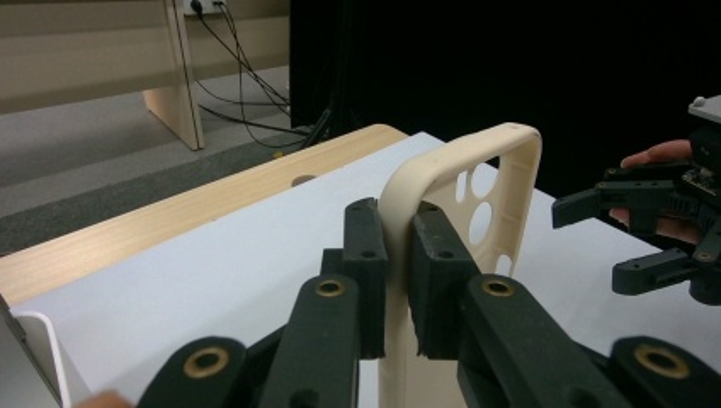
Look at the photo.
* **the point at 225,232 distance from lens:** 417 mm
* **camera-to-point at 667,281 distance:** 231 mm
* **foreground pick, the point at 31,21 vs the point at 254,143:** the point at 31,21
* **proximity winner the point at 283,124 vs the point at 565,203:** the point at 565,203
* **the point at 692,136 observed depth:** 251 mm
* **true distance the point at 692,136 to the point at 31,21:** 1652 mm
